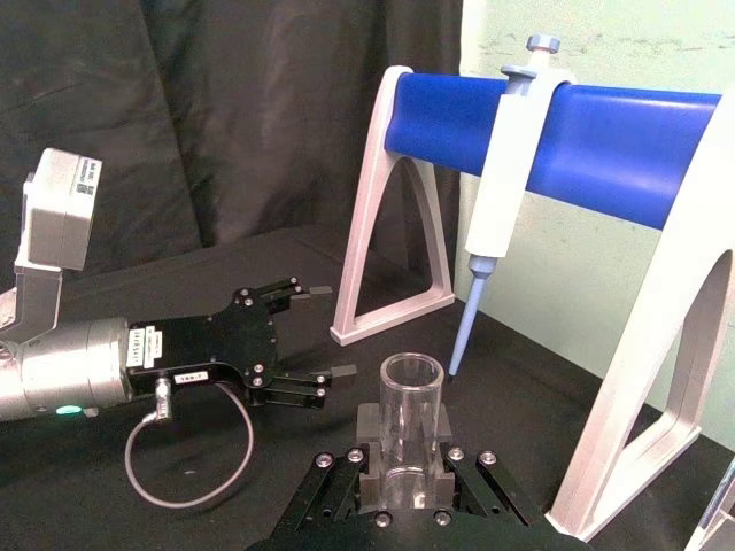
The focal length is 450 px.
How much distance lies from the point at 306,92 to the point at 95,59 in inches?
11.36

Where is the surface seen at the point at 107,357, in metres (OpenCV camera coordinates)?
(-0.161, 0.051, 0.279)

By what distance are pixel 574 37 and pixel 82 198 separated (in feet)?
2.249

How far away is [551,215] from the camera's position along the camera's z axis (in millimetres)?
760

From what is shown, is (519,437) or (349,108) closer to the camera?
(519,437)

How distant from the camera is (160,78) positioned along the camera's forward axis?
59.7 centimetres

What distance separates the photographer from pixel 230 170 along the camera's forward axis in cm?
70.8

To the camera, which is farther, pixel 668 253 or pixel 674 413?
pixel 674 413

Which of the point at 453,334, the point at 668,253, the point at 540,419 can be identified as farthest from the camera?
the point at 453,334

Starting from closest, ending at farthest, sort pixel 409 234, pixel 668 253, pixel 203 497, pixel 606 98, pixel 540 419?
pixel 668 253
pixel 606 98
pixel 203 497
pixel 540 419
pixel 409 234

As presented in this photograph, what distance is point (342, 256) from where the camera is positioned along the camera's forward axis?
68.7 centimetres

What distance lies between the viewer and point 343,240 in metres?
0.737

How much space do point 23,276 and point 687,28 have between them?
2.284ft

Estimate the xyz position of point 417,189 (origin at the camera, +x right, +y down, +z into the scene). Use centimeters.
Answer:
(5.4, -9.2, 48.4)

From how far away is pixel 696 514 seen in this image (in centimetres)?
31.9

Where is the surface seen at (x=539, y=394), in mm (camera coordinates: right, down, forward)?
(164, 112, 429)

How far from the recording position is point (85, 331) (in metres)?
0.285

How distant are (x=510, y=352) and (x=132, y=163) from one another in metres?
0.552

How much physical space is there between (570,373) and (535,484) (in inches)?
5.79

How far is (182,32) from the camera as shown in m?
0.591

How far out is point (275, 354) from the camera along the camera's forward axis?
1.028 ft

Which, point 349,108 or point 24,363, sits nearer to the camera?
point 24,363

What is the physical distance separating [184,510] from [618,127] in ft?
1.248
